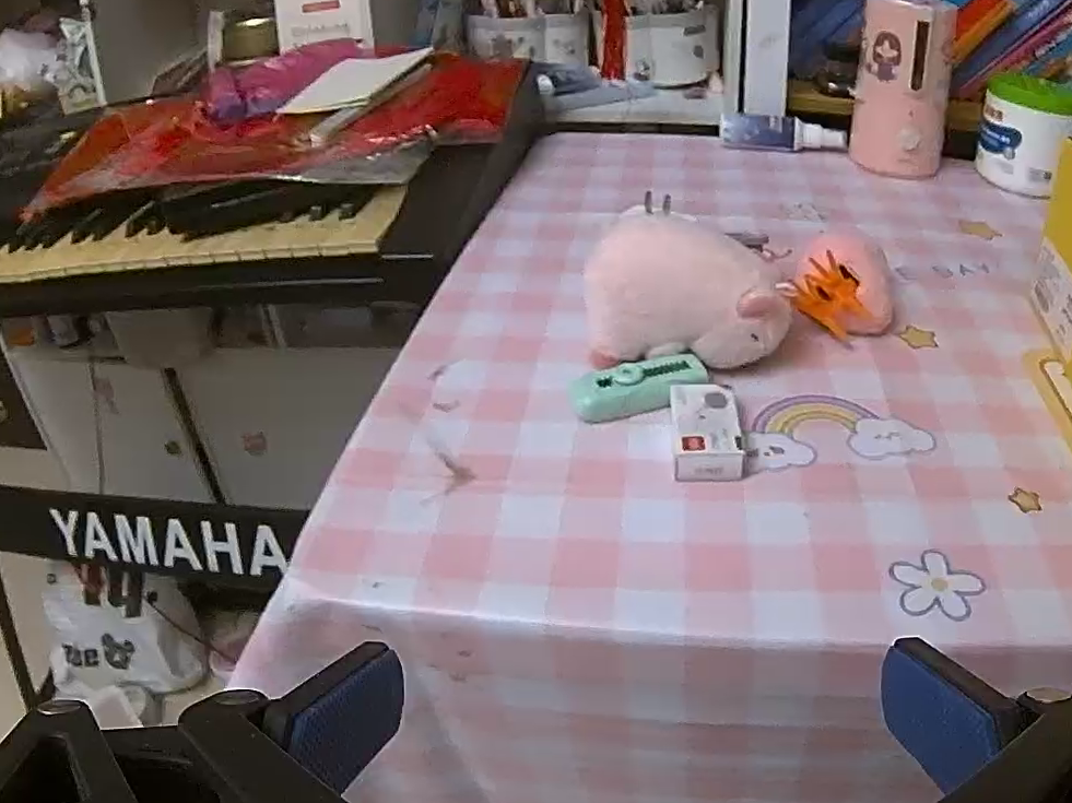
(1) Suppose the picture is drawn on a screen starting at its bottom row. Which shows up first, the pink dispenser or the pink plush pig?
Solution: The pink plush pig
(2) Which direction, right or left, would a camera pan that heads toward the small white box located at <706, 435>?
Solution: Right
(3) A person stands in front of the camera, facing it. Which of their hands, left or right, is farther from the white tub located at <1026, 132>?
Solution: Right
(4) Suppose the image is cut in two down the middle and only the right piece is saved. Is the white tub located at <1026, 132> in the saved piece?
Solution: Yes
